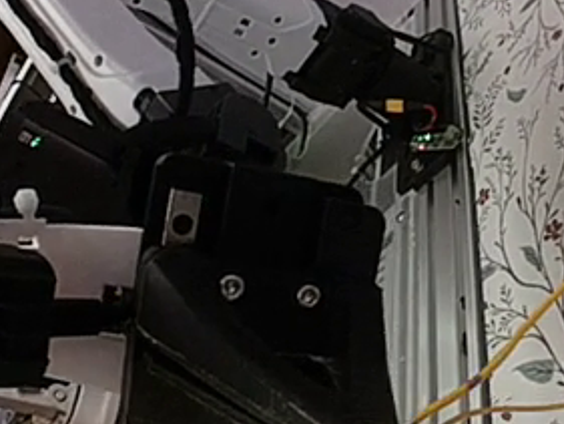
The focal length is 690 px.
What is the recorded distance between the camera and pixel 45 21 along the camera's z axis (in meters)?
0.354

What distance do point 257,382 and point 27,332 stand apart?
0.227 ft

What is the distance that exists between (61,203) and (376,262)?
0.118 m

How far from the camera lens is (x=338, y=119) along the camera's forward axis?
846 mm

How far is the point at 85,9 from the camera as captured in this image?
13.73 inches

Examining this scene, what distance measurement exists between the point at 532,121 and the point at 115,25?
12.01 inches

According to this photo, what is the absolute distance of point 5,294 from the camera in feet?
0.534

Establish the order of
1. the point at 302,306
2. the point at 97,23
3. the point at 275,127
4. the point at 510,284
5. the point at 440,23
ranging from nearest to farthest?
the point at 302,306, the point at 275,127, the point at 97,23, the point at 510,284, the point at 440,23

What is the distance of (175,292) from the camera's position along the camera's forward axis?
16.3 centimetres

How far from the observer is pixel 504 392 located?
0.381 m

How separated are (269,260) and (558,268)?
10.15 inches

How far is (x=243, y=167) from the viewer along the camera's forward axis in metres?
0.191

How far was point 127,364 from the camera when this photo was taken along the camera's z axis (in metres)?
0.190

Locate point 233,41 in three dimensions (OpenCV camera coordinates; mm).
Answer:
(-40, -134, 534)

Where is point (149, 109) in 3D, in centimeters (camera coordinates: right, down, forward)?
(-6.3, -4.7, 31.9)

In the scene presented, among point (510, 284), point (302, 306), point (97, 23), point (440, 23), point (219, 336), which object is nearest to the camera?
point (219, 336)

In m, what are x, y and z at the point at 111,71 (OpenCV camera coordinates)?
(-0.087, -0.068, 0.333)

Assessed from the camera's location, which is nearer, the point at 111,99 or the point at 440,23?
the point at 111,99

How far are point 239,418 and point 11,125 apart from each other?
15.4 centimetres

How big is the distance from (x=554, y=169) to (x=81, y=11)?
0.314 metres

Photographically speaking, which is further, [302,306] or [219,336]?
[302,306]

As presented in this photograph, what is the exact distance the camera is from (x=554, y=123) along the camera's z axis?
0.455 m
